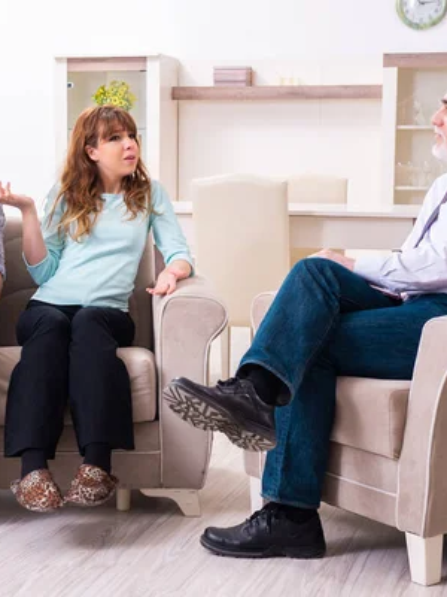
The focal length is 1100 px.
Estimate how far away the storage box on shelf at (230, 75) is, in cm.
648.0
